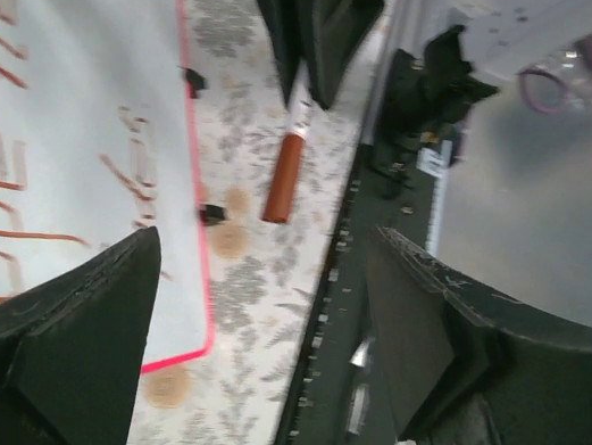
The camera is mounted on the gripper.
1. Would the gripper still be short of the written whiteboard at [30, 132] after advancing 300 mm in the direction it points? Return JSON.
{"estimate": false}
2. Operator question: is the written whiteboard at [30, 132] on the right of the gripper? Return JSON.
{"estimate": false}
